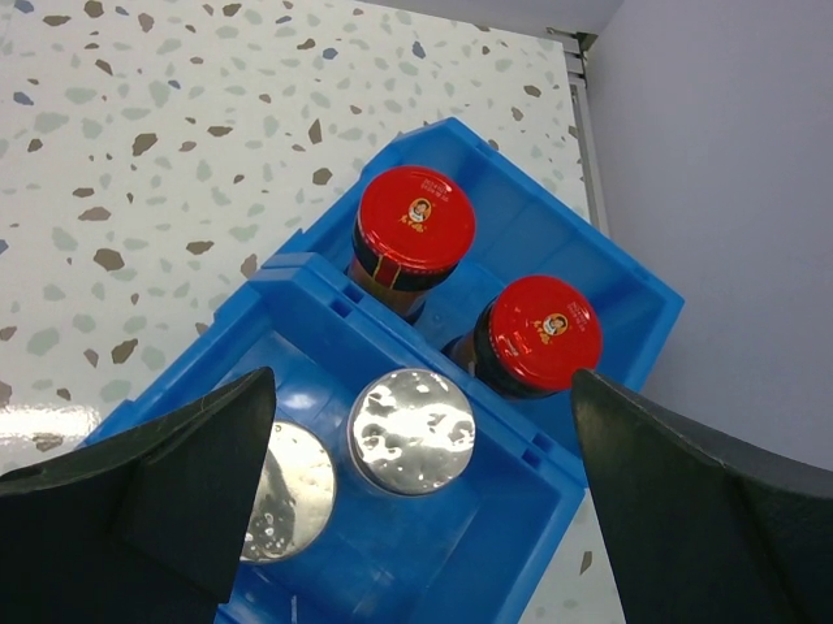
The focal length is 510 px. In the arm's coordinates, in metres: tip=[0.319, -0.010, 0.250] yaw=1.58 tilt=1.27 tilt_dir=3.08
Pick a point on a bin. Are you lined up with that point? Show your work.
Bin: at (310, 280)
Going straight down, the gripper lands at: (378, 430)
Gap right in the image: about -0.036 m
Gap up in the image: about 0.087 m
Image right, in the arm's axes = (cos(yaw), sin(yaw)) = (cos(1.58), sin(1.58)) = (-0.009, 1.000)
Image up, in the arm's axes = (-sin(yaw), cos(yaw)) = (-1.000, -0.009)
Move = gap right * image right + gap up * image up = -0.036 * (-0.009, 1.000) + 0.087 * (-1.000, -0.009) = (-0.087, -0.037) m
Goal = tip + move = (0.319, -0.010) + (-0.087, -0.037) = (0.232, -0.047) m
Distance to move = sqrt((-0.087)^2 + (-0.037)^2) = 0.095 m
Lined up (within 0.02 m)? 0.095 >= 0.02, so no
